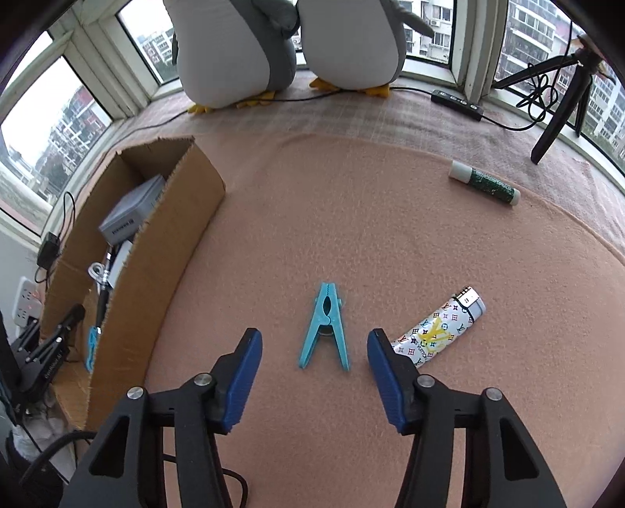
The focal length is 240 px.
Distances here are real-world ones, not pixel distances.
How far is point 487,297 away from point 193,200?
0.233 m

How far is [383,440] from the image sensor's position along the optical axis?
0.122 metres

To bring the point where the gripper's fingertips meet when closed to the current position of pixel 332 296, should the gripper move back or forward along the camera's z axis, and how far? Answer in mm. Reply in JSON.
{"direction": "forward", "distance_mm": 21}

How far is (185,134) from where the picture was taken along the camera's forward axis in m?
0.277

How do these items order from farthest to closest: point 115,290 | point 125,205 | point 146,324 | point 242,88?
point 242,88 → point 125,205 → point 146,324 → point 115,290

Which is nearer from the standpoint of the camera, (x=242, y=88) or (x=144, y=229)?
(x=144, y=229)

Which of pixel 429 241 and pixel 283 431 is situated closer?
pixel 283 431

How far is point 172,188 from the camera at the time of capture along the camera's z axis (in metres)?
0.140

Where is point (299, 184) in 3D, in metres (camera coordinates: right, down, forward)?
(-0.012, -0.074, 0.197)

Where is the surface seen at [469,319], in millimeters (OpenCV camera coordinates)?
(100, 31, 130)

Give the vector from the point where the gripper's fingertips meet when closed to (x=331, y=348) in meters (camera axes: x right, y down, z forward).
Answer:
(0.010, 0.012, 0.020)

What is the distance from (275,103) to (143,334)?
0.305m

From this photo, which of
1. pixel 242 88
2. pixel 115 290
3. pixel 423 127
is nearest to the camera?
pixel 115 290

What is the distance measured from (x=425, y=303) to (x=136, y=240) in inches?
7.67

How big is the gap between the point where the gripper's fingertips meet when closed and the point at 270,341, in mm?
42

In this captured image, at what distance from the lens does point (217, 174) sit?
187mm

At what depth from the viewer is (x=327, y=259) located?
17.0 cm

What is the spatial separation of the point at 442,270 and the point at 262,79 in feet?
0.987

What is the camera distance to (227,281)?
0.177 m

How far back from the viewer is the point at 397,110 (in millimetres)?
220

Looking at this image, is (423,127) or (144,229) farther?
(423,127)

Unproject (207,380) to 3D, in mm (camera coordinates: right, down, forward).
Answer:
(-37, 38, 72)

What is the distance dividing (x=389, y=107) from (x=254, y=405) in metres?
0.320

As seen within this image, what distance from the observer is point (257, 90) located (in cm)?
24.6

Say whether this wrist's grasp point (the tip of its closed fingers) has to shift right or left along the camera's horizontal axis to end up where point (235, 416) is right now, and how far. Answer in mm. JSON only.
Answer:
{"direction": "left", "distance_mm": 28}

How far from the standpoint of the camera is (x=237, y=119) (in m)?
0.261
